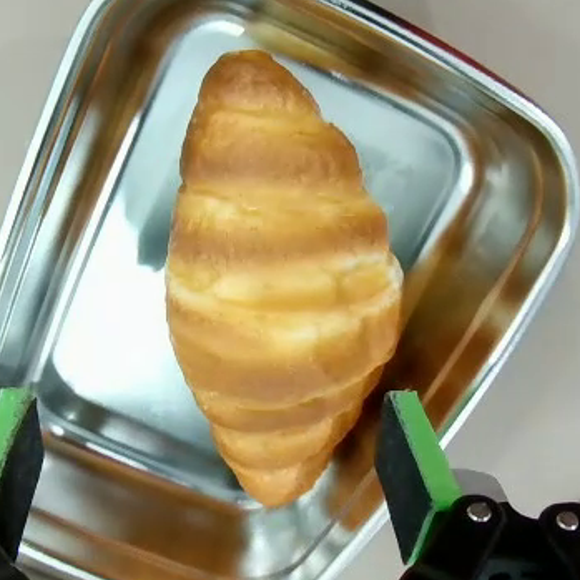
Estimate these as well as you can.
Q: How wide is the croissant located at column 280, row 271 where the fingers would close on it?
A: 6.1 centimetres.
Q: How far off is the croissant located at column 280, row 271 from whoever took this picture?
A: 14.7 centimetres.
